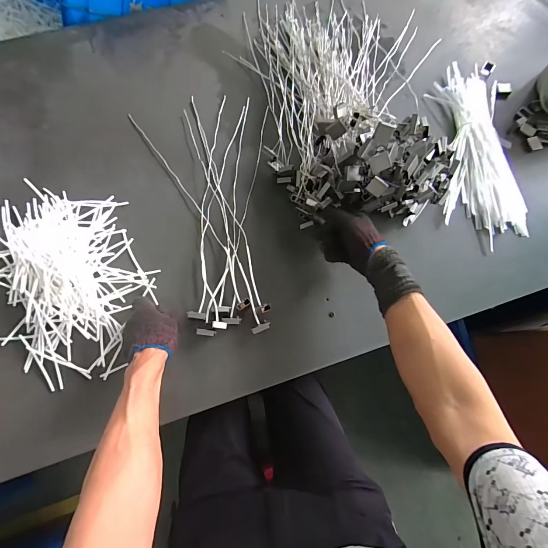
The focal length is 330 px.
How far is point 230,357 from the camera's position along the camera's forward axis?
1.998 ft

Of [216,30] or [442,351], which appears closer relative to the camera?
[442,351]

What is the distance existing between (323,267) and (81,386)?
0.501 metres

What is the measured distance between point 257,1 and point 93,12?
459 millimetres

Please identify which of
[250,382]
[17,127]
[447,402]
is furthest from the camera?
[17,127]

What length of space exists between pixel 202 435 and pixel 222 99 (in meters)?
0.746

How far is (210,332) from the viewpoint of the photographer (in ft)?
1.986

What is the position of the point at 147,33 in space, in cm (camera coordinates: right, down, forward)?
(-33.9, -64.5, 87.8)

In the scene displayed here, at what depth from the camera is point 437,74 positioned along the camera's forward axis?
858 mm

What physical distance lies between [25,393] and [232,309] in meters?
0.400

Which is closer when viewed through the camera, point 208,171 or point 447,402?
point 447,402

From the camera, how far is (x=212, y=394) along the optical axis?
0.597 m

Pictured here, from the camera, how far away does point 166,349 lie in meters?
0.523

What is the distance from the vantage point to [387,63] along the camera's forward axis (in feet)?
2.676

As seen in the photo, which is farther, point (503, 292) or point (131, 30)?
point (131, 30)

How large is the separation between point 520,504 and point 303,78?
0.823m

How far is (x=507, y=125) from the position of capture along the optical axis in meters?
0.802

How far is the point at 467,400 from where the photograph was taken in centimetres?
38.7

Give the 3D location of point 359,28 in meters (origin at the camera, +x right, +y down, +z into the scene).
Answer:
(0.235, -0.673, 0.897)

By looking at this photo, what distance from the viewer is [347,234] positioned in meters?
0.556

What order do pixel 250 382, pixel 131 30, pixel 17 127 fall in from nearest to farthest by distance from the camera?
pixel 250 382 → pixel 17 127 → pixel 131 30

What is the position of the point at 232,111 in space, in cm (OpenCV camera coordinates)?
(-10.0, -38.8, 78.3)

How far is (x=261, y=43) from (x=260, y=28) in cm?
5.8
